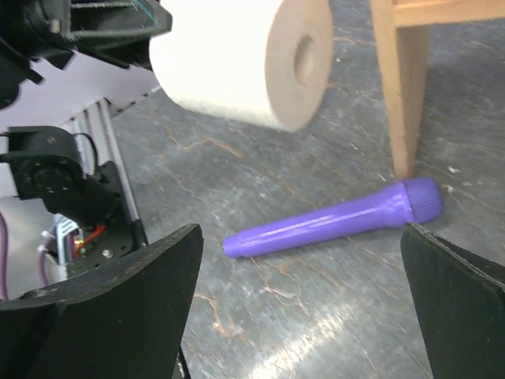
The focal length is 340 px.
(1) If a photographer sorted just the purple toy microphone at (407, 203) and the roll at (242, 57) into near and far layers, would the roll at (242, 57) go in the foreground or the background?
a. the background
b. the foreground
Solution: b.
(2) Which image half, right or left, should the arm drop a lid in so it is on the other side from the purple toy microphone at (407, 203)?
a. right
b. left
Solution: b.
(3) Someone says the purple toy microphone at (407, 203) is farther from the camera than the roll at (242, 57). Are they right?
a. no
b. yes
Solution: b.
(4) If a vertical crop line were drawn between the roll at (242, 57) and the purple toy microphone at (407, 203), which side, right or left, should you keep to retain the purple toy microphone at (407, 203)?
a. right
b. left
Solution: a.
